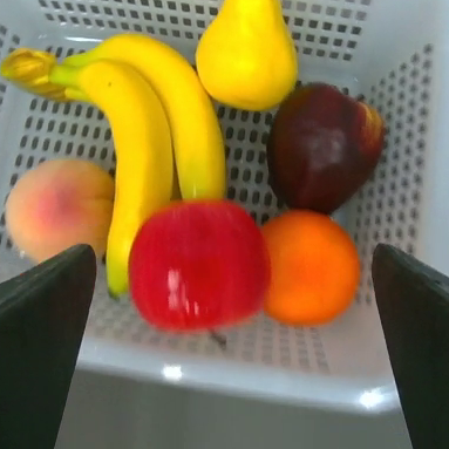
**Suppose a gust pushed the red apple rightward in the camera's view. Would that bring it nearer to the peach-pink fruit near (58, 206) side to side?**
No

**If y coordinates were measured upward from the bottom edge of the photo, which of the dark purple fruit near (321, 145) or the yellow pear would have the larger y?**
The yellow pear

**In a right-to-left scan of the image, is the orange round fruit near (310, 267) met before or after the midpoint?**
Before

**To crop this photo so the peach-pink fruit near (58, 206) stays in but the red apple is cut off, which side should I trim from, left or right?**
Right

